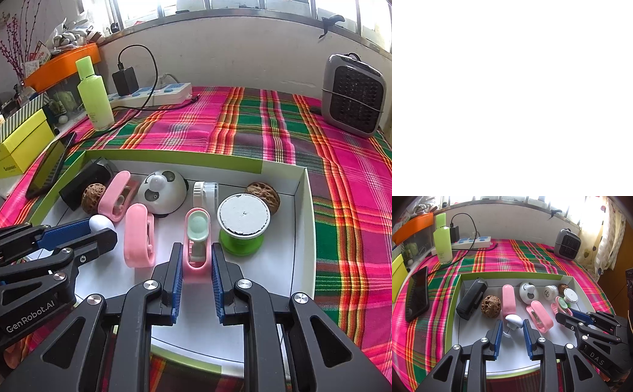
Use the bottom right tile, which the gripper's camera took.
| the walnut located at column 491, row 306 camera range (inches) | 4.5 |
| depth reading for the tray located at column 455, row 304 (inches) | 4.4 |
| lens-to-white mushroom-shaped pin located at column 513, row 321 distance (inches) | 4.4 |
